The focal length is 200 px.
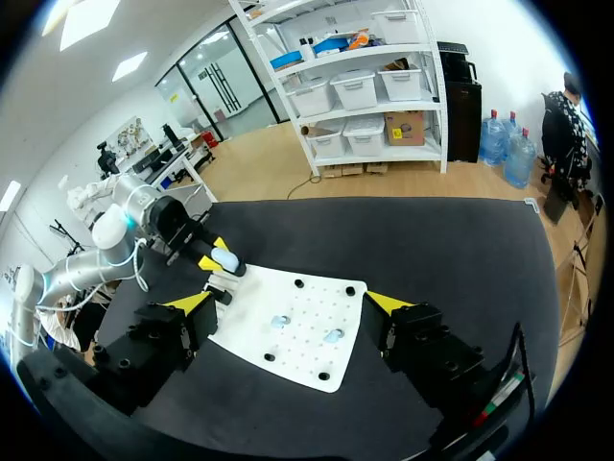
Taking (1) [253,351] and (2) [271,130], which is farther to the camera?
(2) [271,130]

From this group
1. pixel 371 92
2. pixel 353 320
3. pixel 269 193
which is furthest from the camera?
pixel 269 193

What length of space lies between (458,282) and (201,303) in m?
0.297

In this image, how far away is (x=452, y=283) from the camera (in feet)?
0.682

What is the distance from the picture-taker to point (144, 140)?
123.86 inches

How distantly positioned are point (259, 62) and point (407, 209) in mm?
3600

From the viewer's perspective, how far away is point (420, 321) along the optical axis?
0.060 m

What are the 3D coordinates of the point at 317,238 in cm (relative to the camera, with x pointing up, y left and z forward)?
(-2.6, -3.9, 36.1)

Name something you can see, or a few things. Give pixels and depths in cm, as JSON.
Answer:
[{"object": "board", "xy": [308, 370], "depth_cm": 20.8}, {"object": "case", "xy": [227, 258], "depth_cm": 32.4}, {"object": "earbuds", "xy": [279, 322], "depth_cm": 24.7}]

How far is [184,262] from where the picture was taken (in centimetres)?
46.6

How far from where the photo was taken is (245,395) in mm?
207

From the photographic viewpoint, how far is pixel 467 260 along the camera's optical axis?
214 mm

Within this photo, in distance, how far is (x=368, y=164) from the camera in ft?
5.186

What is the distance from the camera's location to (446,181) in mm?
1199

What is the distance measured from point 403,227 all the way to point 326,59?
1.255 meters

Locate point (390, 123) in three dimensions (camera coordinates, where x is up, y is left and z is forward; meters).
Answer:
(0.771, -0.733, 1.291)

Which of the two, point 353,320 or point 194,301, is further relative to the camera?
point 353,320

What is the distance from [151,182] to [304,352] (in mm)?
1831
